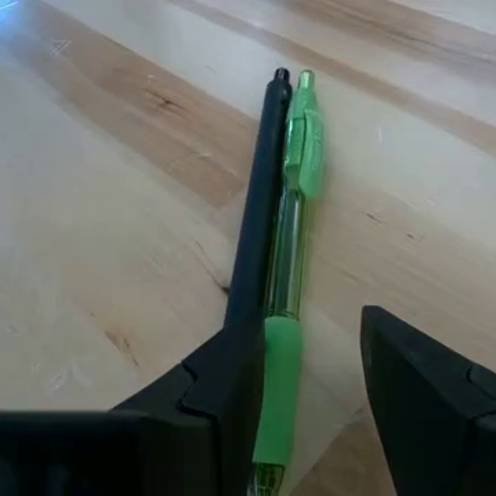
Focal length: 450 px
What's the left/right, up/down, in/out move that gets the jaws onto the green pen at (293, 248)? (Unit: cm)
0.5 cm to the left, 1.3 cm up, 2.3 cm forward
